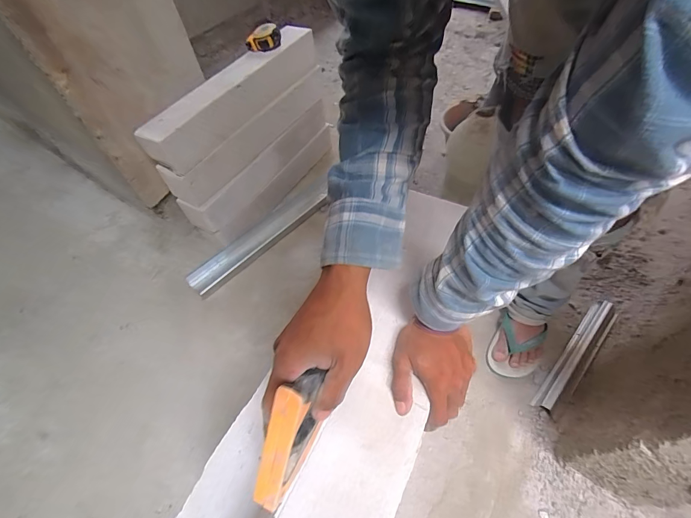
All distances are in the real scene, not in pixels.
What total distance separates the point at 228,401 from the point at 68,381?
1.356 ft

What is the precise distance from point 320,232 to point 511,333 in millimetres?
606

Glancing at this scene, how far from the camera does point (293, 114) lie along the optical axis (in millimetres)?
1102

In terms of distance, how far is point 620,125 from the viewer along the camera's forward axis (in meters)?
0.160

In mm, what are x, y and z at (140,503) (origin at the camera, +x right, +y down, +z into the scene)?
(-404, 480, 678)

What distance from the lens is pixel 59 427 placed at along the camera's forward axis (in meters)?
0.798

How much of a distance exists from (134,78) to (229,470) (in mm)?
850

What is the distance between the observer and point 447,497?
2.236 feet

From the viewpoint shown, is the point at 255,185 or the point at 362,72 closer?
the point at 362,72

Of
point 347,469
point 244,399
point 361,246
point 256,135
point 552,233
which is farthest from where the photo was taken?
point 256,135

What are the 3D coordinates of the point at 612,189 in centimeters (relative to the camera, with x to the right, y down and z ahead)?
(15.1, -4.0, 19.6)

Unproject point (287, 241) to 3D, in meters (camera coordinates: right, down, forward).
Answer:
(-0.180, -0.054, 1.067)

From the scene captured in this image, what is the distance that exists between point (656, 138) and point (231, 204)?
95.5 cm

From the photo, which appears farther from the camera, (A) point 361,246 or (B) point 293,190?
(B) point 293,190

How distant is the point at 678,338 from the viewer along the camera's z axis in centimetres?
52.9

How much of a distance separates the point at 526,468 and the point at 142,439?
0.805 m

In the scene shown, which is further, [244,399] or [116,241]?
[116,241]

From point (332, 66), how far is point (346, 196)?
5.498ft

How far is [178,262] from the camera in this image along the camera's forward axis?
1.049m

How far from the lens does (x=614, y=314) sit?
857 mm

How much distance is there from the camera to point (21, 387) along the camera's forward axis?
85.5 centimetres

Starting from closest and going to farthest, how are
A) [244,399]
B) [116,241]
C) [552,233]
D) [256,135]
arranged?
[552,233] → [244,399] → [256,135] → [116,241]

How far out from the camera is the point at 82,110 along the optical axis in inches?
29.42
